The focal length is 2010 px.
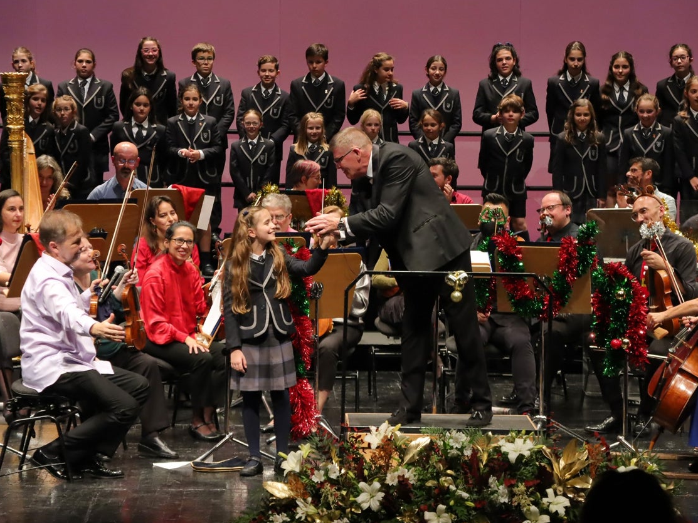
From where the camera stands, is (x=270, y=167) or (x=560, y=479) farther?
(x=270, y=167)

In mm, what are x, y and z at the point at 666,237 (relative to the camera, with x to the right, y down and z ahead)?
(1929, -145, 12211)

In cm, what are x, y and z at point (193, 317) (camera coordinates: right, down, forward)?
(-96, 34, 1237)

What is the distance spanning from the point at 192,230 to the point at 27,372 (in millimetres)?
2198

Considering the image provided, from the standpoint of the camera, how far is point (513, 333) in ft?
42.0

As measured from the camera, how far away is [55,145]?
17027 millimetres

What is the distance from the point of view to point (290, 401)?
11102 millimetres

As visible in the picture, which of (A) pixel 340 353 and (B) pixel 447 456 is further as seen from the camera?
(A) pixel 340 353

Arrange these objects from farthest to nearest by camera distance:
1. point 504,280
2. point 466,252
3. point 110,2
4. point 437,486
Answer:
point 110,2 → point 504,280 → point 466,252 → point 437,486

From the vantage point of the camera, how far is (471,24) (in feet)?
71.1

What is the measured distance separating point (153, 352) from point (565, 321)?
294 centimetres

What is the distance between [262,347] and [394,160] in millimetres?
1502

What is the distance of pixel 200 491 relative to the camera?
10.0 metres

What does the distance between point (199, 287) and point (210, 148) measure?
528cm

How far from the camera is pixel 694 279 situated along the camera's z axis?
12.0 metres

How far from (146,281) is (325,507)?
15.5 feet

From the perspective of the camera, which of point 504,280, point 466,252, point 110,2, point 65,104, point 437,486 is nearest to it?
point 437,486

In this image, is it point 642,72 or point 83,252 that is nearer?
point 83,252

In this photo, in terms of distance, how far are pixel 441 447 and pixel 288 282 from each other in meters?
3.09

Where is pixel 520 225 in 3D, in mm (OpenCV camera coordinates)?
(1464, -310, 17148)

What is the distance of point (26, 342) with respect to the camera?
10.3 meters

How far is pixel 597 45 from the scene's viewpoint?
21499 millimetres

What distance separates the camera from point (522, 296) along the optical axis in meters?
12.2
